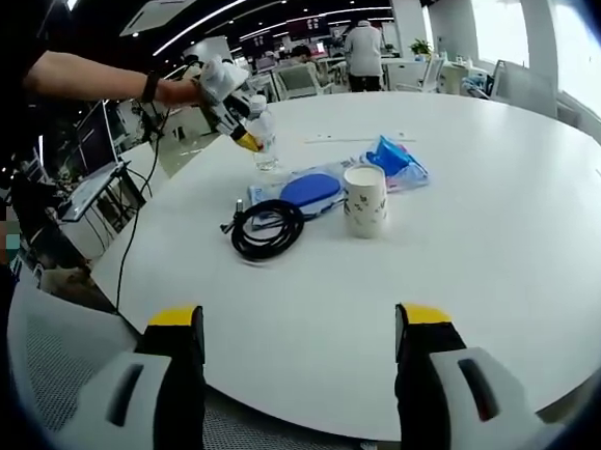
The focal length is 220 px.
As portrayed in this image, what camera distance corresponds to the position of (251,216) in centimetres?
34.6

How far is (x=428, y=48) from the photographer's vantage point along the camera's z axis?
1986 millimetres

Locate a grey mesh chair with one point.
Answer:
(55,385)

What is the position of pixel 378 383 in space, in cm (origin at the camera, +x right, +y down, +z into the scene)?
(7.3, 14.9, 15.6)

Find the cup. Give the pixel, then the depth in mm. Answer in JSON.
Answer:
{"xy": [363, 200], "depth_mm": 259}

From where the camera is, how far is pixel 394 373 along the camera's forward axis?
15.8 cm

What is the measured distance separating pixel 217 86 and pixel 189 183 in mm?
348

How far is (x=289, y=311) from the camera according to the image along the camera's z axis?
23.7 centimetres

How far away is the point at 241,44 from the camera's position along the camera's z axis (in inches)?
102.32

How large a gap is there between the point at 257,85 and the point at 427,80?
2401 millimetres

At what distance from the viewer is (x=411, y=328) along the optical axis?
82mm

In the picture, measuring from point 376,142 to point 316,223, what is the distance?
290mm

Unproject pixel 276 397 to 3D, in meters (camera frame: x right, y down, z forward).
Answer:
(-0.023, 0.171, 0.165)

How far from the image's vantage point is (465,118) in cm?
50.6

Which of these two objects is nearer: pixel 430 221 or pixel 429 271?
pixel 429 271

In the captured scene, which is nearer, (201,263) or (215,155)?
(201,263)

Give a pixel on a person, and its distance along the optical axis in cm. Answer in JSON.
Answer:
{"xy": [363, 51], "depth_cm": 172.7}

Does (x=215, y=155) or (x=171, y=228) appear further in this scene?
(x=215, y=155)

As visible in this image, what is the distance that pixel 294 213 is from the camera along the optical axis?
0.328 meters

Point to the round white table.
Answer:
(501, 240)

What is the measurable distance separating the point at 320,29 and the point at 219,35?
3.407 metres
